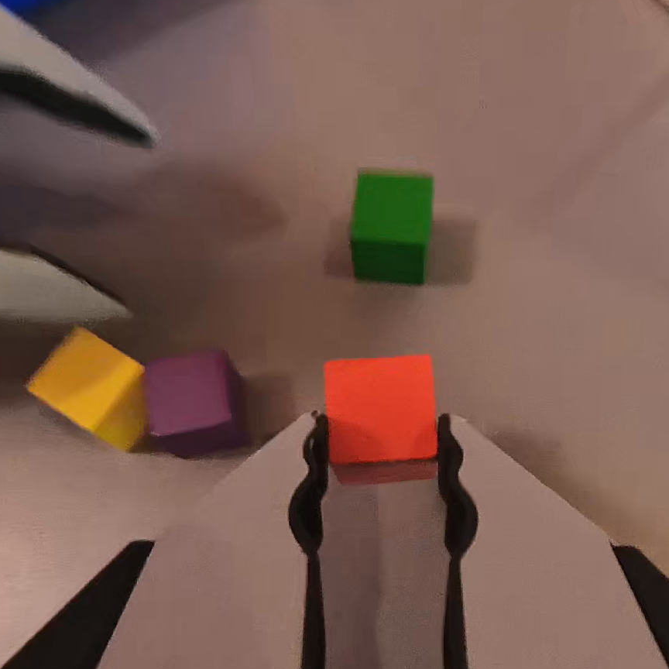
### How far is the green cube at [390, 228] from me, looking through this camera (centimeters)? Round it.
Approximately 21 cm.

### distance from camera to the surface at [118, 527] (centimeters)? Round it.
About 20 cm.

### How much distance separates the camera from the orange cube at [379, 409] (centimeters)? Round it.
I'd estimate 14 cm.

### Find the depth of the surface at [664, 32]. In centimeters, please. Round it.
Approximately 27 cm.

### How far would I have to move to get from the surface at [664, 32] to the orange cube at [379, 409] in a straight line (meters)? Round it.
Roughly 0.22 m.

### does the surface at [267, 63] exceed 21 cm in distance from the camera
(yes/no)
yes

